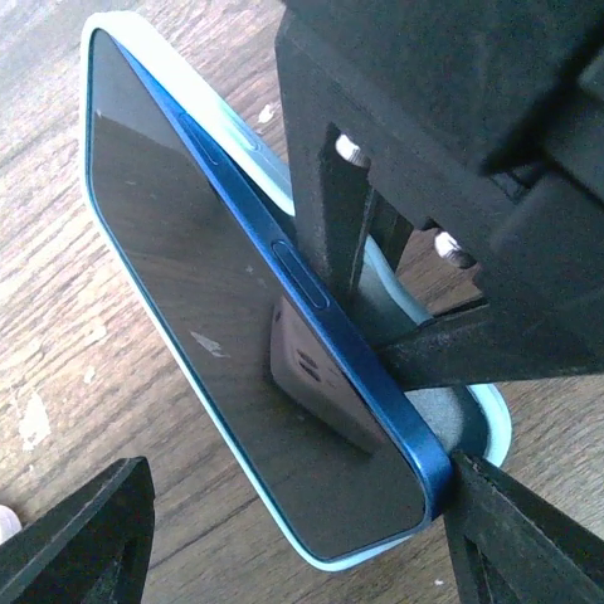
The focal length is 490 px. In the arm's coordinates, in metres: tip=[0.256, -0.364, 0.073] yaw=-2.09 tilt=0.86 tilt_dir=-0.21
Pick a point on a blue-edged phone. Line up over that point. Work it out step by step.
Blue-edged phone: pixel (347, 466)
Spot straight below the gripper: (326, 487)
Offset right in the image: about 0.008 m
Offset up in the image: about 0.004 m
Image right, in the arm's axes = (cos(yaw), sin(yaw)) = (cos(-2.09), sin(-2.09)) = (-0.496, -0.868)
Image up, in the arm's axes = (-sin(yaw), cos(yaw)) = (0.868, -0.496)
Move = offset right * image right + offset up * image up = 0.008 * (-0.496, -0.868) + 0.004 * (0.868, -0.496) = (0.000, -0.009) m
Goal = tip + move = (0.256, -0.364) + (0.000, -0.009) = (0.256, -0.373) m
Distance to move = sqrt(0.000^2 + (-0.009)^2) = 0.009 m
Already lined up (within 0.02 m)? 0.009 < 0.02, so yes
